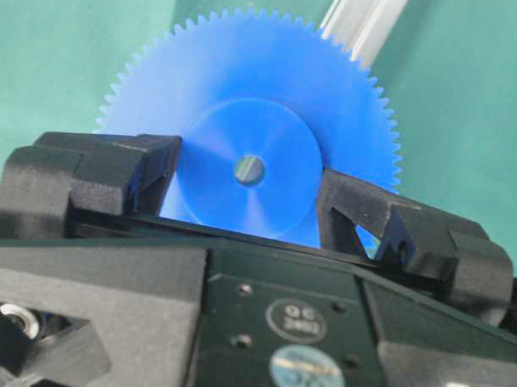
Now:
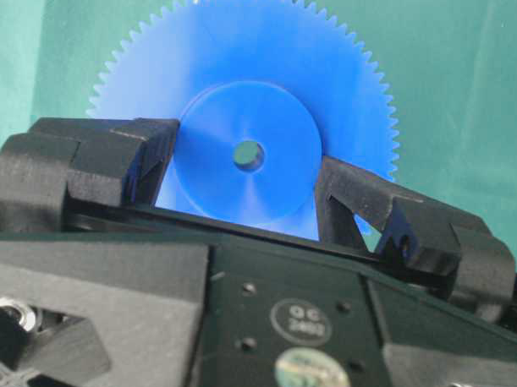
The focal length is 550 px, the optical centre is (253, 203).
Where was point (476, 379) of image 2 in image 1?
moved
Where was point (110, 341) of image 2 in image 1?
moved
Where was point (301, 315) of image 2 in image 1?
moved
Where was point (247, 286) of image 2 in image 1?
moved
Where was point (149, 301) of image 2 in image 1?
moved
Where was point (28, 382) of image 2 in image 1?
moved
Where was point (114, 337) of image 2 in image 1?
moved
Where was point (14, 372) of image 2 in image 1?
moved
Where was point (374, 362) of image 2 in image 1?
on the gripper
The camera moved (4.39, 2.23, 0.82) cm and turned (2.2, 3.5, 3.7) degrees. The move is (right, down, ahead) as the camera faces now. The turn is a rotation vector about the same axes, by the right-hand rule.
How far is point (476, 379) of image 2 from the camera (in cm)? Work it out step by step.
Match in image 1: it moved, so can't triangulate
Depth ≈ 9.1 cm
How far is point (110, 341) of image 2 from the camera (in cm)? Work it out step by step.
Match in image 1: it moved, so can't triangulate
Depth ≈ 8.7 cm
